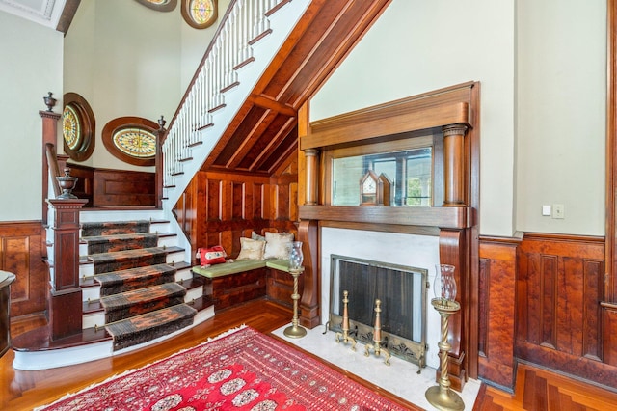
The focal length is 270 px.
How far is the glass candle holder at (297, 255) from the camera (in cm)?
268.0
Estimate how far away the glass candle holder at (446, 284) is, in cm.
181.2
